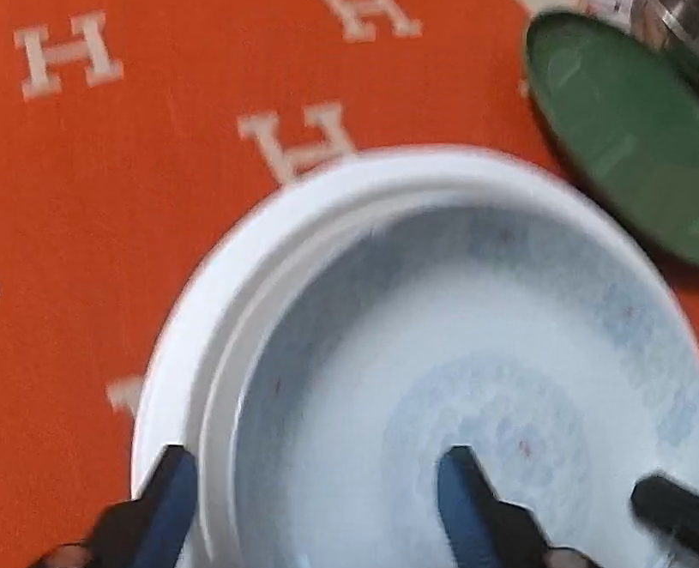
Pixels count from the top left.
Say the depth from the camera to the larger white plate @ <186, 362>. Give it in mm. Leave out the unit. 136
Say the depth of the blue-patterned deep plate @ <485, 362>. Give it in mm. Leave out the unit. 173
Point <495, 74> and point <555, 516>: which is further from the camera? point <495, 74>
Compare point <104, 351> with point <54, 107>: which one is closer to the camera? point <104, 351>
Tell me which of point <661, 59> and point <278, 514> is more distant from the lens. point <661, 59>
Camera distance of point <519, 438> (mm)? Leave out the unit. 167
